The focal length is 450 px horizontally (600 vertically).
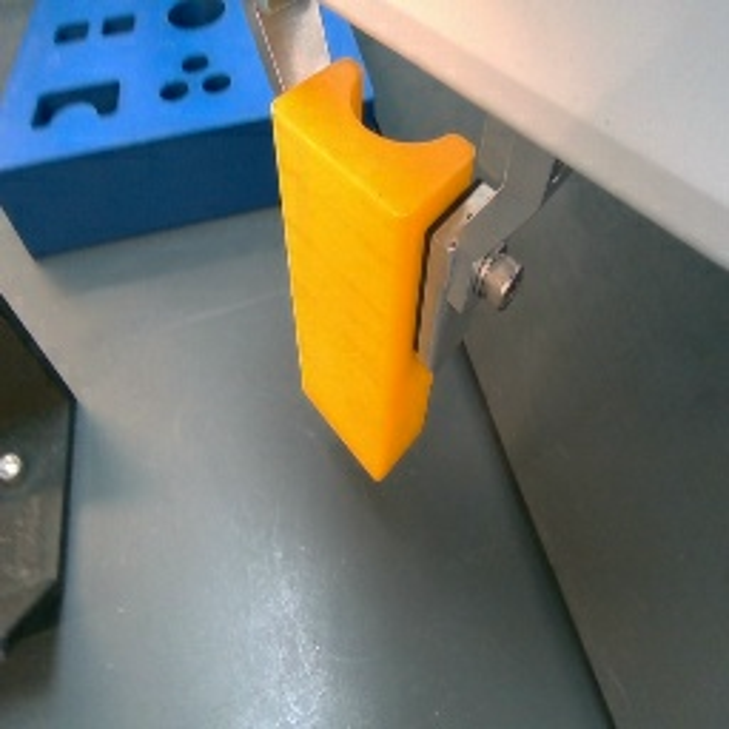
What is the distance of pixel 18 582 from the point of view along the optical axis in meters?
0.188

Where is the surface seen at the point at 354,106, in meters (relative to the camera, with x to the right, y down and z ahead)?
(0.000, -0.056, 0.129)

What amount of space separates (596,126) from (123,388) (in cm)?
24.1

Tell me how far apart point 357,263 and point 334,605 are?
0.118 meters

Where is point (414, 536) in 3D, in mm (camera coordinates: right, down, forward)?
(27, 59, 202)

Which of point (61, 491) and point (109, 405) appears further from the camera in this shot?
point (109, 405)

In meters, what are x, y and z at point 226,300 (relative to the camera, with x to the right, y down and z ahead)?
(-0.078, -0.029, 0.267)

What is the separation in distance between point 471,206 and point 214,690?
0.166m

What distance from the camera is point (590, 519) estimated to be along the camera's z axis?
0.177 metres

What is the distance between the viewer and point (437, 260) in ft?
0.365

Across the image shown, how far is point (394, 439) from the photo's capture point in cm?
16.6

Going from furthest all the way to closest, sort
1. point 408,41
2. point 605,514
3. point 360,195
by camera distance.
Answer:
point 605,514 > point 360,195 > point 408,41

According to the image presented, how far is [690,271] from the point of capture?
16.6 centimetres

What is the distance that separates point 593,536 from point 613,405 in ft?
0.132

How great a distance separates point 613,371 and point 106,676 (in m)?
0.226

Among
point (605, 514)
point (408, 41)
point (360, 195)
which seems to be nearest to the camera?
point (408, 41)

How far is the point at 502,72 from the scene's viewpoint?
0.074 meters

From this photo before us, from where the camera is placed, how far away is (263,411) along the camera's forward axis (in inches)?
9.14

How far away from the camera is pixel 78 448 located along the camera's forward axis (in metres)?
0.224

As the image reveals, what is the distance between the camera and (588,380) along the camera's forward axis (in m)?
0.187

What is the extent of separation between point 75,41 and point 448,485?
0.359 metres

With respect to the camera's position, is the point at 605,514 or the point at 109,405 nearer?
the point at 605,514

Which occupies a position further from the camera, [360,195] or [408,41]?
[360,195]
